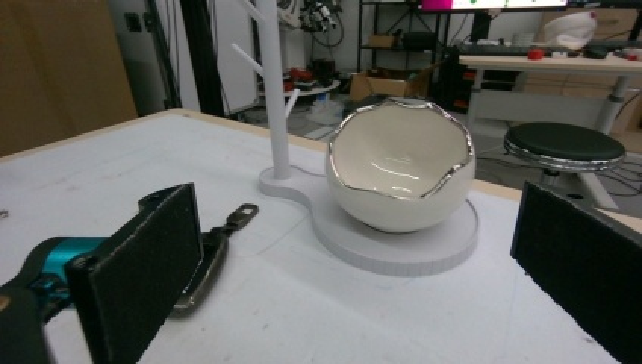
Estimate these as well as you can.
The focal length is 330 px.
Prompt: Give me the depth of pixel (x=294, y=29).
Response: approx. 3.06 m

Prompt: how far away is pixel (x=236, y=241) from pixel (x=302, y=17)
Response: approx. 3.20 m

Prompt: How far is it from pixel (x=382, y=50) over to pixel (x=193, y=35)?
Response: approx. 2.19 m

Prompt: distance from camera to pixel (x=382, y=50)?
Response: approx. 3.08 m

